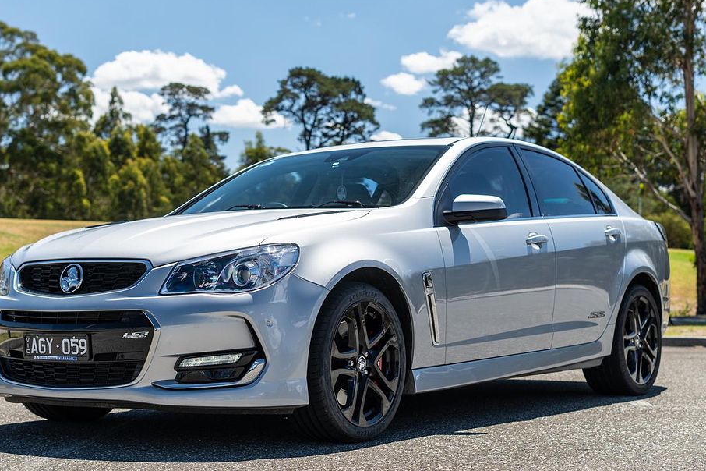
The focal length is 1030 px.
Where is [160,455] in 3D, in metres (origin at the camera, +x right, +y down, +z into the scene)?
(-0.92, 1.05, 4.88)

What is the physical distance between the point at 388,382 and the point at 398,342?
215 mm

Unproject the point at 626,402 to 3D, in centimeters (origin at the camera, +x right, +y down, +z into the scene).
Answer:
(185, 113, 700)

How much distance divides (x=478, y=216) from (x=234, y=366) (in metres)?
1.74

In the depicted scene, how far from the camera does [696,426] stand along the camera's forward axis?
5937mm

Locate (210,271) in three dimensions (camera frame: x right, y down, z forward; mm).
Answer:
(-669, 170, 4821)

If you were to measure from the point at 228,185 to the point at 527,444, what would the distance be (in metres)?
2.68

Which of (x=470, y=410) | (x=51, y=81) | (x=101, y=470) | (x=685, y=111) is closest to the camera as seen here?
(x=101, y=470)

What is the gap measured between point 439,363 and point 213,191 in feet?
6.77

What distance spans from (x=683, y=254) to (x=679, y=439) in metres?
55.6

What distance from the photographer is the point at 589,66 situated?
2657 cm

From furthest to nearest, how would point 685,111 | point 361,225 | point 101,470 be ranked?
point 685,111 > point 361,225 > point 101,470

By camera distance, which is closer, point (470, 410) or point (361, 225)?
point (361, 225)

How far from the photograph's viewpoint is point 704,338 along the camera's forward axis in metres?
12.8

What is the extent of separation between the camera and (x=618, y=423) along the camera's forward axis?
6.04 meters

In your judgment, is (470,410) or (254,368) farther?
(470,410)

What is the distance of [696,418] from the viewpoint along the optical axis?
20.5 ft

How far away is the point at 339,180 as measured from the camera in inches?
241

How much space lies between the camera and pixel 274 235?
16.3 feet

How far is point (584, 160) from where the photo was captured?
27911 mm

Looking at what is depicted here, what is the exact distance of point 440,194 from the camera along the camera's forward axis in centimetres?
596

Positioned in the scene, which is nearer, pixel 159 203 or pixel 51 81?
pixel 51 81

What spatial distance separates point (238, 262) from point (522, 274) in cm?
208
